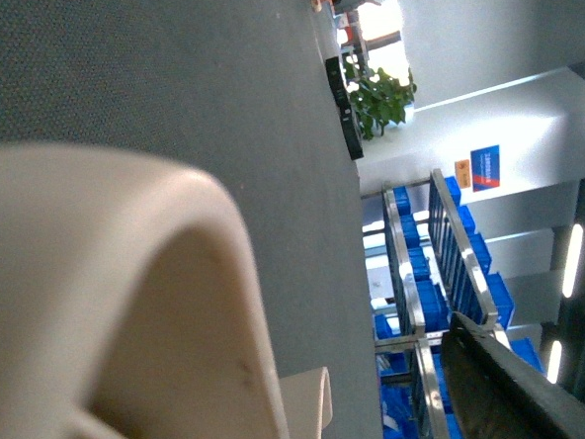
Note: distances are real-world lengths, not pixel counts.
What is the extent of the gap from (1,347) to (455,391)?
91 millimetres

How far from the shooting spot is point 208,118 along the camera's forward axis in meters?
0.269

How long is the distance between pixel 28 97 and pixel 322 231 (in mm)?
466

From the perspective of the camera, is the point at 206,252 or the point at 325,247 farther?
the point at 325,247

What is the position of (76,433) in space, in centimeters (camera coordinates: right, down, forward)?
(-3.2, 3.2, 5.9)

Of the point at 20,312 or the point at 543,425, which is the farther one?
the point at 543,425

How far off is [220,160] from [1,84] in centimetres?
15.5

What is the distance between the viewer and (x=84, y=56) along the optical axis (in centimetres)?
16.4

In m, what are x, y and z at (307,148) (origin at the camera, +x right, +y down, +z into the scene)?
(0.023, -0.105, 0.597)

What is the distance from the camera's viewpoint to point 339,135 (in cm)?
105.2

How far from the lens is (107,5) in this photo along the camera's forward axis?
0.613 ft

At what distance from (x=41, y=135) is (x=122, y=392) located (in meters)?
0.091

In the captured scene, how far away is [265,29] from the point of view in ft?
1.616

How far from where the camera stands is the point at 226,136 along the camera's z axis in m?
0.295

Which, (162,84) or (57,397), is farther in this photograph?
(162,84)

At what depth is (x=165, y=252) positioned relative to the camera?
0.221 feet

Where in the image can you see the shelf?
(436, 272)

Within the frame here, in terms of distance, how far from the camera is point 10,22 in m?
0.135
